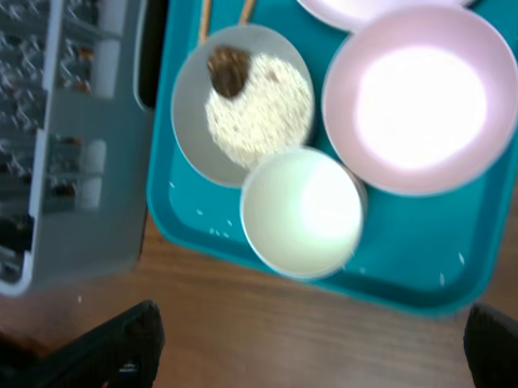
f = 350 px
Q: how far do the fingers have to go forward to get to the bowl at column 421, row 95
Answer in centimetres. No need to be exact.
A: 19 centimetres more.
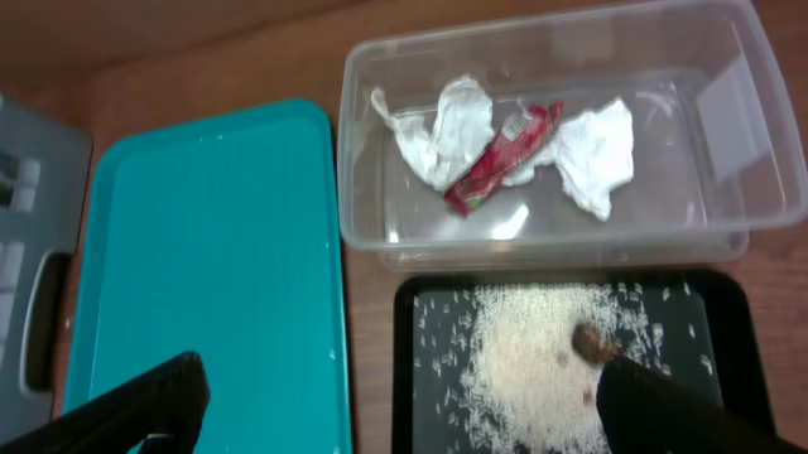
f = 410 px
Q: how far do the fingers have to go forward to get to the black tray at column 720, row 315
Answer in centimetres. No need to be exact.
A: 20 centimetres more.
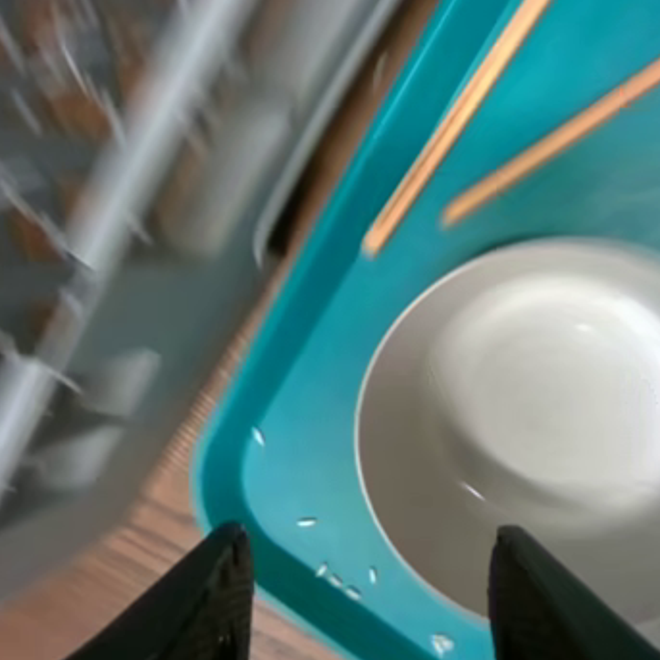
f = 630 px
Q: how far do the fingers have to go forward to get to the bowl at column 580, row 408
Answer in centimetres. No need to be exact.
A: 11 centimetres more.
